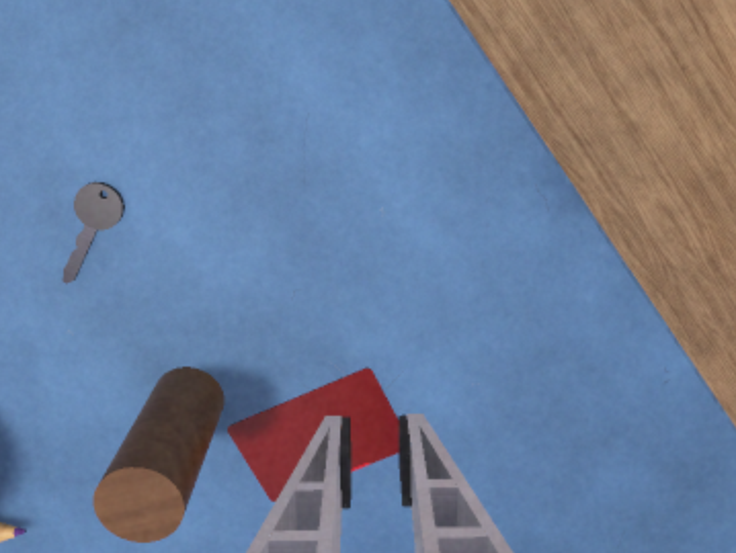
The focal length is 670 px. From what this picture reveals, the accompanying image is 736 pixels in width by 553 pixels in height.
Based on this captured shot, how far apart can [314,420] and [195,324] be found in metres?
0.082

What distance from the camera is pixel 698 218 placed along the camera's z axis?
102.7cm

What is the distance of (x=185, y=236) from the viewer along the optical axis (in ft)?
1.074

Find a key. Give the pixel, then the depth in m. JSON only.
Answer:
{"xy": [93, 220], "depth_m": 0.321}

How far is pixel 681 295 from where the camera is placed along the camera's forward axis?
3.522 feet

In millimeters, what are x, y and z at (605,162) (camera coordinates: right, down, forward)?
(354, -170, 995)

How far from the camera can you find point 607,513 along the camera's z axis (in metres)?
0.387

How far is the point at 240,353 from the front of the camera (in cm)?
35.1

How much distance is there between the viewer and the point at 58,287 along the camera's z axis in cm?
33.7

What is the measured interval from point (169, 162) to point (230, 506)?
0.646 ft

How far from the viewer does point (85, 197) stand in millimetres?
317

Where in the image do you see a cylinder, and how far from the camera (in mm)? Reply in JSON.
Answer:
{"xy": [160, 457], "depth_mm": 286}

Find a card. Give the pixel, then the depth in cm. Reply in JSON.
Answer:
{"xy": [300, 416], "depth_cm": 36.4}

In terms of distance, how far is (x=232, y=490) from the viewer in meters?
0.382

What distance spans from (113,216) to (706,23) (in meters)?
0.907

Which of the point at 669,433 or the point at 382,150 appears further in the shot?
the point at 669,433

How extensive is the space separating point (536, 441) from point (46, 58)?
1.018 feet

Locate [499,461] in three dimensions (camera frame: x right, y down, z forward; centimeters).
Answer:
(7.1, 10.0, 37.5)
